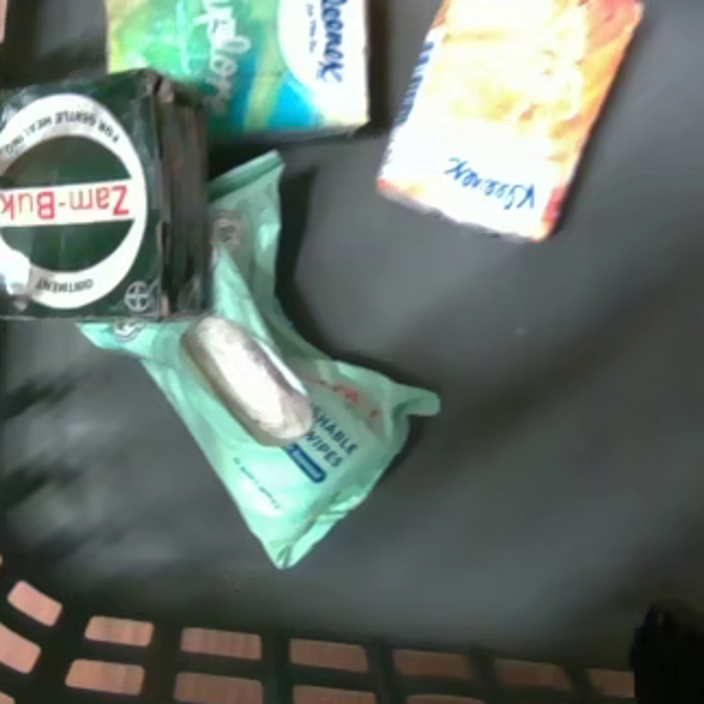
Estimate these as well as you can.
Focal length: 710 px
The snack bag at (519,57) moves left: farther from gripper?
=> Nope.
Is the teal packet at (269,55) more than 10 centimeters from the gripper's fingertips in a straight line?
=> Yep.
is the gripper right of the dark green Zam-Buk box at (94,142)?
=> Yep.
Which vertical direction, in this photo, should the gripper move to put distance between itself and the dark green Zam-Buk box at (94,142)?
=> down
